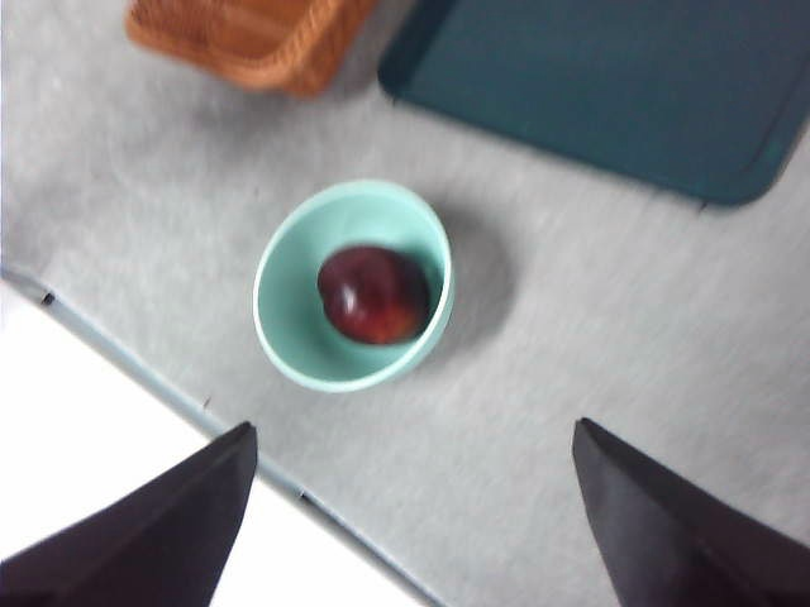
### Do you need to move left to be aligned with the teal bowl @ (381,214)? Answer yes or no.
Yes

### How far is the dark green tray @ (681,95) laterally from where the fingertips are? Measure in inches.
Estimate: 6 in right.

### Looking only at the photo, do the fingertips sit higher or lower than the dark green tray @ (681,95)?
The fingertips are lower in the photo.

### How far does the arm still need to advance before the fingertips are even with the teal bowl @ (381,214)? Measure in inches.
About 9 in along the axis.

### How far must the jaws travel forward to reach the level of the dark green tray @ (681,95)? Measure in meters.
Still 0.25 m.

